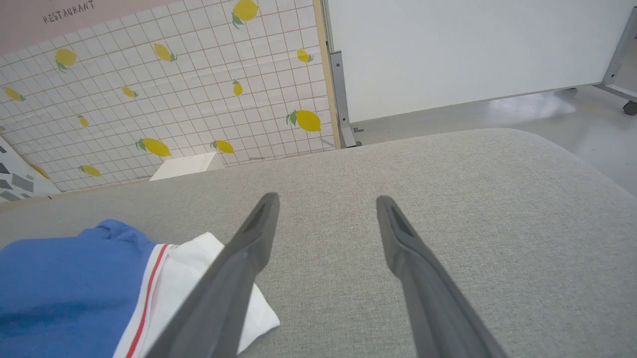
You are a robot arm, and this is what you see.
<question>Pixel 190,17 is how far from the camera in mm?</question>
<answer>Roughly 668 millimetres.</answer>
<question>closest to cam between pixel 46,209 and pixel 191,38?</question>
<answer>That's pixel 46,209.</answer>
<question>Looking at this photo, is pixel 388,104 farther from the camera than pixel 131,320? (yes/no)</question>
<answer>Yes.</answer>
